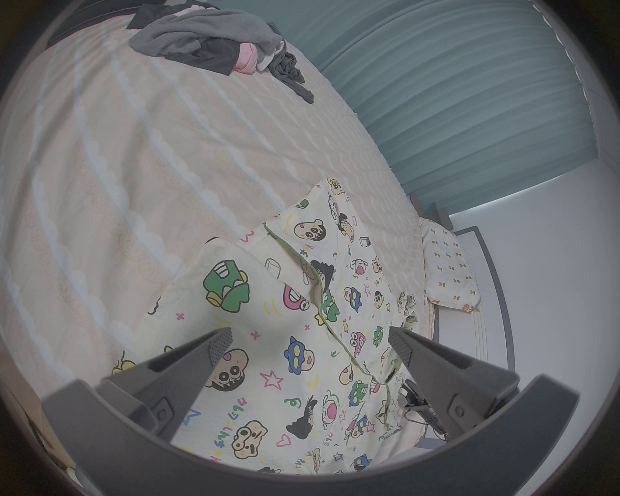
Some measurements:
[request] What distance is the surface at (259, 390) from the camera at? In mm, please.
[reply] ~139 mm
[request] Could you estimate how much farther the surface at (253, 134) is from the camera than the surface at (230, 238)? In mm, please.
[reply] ~67 mm
[request] Give me the range from the camera to the surface at (296, 341). In mm, please.
[reply] ~184 mm
[request] What depth would a depth sensor at the camera report for the surface at (181, 312)? In mm, please.
[reply] ~119 mm
[request] How far is the surface at (444, 201) from me, looking through this camera? In mm, please.
[reply] ~1301 mm
[request] How far from the camera would you say the surface at (270, 231) is? In mm, please.
[reply] ~207 mm
[request] Let me check the distance from the surface at (296, 341) to the surface at (230, 238). In mm, please.
[reply] ~141 mm
